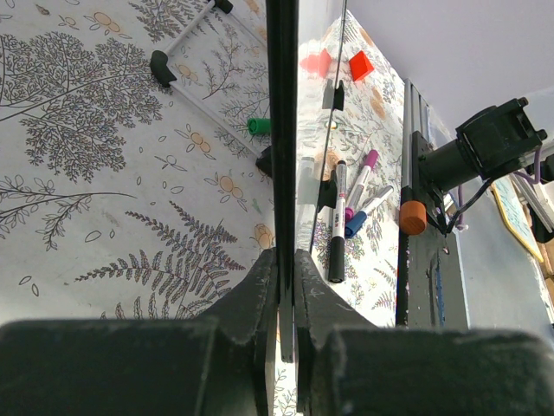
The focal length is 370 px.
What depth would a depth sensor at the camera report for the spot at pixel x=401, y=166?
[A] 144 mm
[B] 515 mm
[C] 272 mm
[B] 515 mm
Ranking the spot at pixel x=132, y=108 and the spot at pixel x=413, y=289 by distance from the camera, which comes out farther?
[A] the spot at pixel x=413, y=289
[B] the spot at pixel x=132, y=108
[A] the spot at pixel x=413, y=289
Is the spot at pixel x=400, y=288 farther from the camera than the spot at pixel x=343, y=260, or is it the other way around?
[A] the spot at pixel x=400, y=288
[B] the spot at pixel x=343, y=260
[A] the spot at pixel x=400, y=288
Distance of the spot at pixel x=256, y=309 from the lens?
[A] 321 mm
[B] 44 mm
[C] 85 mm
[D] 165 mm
[C] 85 mm
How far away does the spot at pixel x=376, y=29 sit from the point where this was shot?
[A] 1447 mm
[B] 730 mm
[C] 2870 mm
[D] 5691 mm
[B] 730 mm
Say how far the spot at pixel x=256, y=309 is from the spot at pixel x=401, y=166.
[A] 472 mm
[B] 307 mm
[A] 472 mm
